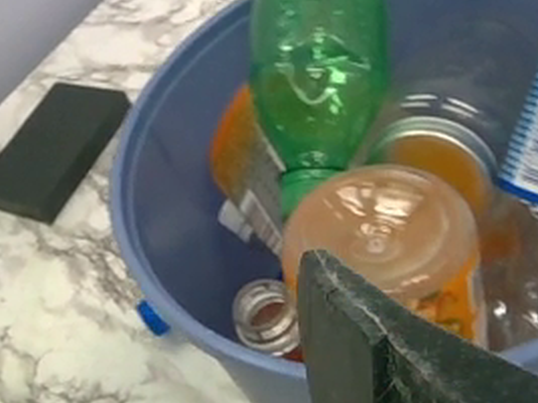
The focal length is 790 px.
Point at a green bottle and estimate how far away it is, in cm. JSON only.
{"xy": [321, 75], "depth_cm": 32.3}
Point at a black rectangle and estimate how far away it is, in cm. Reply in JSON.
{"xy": [39, 170], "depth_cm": 78.2}
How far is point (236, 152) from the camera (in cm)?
38.1
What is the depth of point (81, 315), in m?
0.672
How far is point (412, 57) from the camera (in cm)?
42.0
